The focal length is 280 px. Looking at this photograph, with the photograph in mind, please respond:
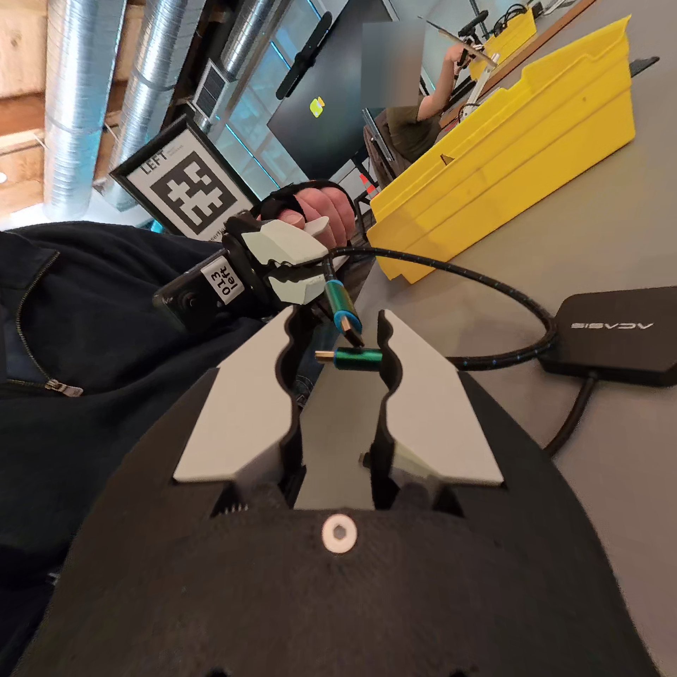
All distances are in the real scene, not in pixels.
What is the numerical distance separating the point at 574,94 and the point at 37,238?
0.620 metres

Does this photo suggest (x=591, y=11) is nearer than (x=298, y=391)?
No

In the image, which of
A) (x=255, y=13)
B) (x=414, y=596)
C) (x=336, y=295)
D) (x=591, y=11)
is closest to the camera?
(x=414, y=596)

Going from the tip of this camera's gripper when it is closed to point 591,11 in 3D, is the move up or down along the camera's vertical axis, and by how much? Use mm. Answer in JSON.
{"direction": "up", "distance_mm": 1116}

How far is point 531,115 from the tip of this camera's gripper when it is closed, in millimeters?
308

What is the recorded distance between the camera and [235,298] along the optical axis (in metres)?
0.289

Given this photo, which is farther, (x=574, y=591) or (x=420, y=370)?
(x=420, y=370)

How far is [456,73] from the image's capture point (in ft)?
4.777

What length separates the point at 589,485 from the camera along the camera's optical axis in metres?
0.133

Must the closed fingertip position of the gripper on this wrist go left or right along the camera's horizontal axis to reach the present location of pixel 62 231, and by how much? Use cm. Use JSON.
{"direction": "left", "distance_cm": 35.9}

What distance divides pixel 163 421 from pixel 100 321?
35.5 cm

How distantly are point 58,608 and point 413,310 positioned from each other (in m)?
0.352

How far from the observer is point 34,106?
2.882m

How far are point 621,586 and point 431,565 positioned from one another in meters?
0.123

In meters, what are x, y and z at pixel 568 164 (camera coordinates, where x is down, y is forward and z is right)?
(-0.188, 0.306, 0.248)

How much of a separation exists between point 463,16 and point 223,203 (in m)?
4.741

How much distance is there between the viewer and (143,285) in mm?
385

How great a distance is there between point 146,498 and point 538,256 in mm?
329

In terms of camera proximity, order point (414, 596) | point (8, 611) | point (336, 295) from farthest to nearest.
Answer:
point (8, 611), point (336, 295), point (414, 596)

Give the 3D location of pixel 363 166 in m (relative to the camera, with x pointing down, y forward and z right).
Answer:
(-2.093, 3.466, 0.303)

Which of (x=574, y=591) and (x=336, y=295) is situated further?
(x=336, y=295)

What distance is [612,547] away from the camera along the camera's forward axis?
0.115m

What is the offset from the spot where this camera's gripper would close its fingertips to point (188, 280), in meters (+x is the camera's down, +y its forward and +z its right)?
(-0.036, 0.099, -0.134)

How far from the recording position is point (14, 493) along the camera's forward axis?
0.825 ft

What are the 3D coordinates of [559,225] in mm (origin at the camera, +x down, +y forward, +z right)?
(-111, 279, 217)

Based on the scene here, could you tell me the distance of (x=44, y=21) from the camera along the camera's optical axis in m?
2.442

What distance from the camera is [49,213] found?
3.606 m
